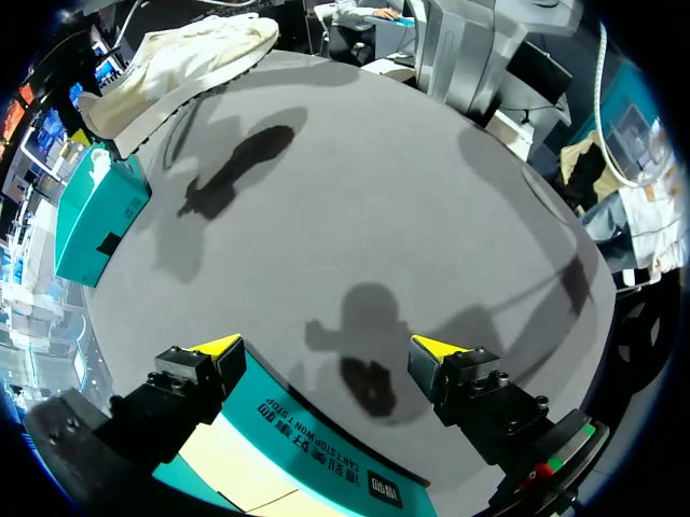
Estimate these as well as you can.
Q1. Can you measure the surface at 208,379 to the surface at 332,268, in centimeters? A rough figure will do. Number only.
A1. 25

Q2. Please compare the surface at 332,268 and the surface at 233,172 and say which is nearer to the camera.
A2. surface at 332,268

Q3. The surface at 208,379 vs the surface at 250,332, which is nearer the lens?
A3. surface at 208,379

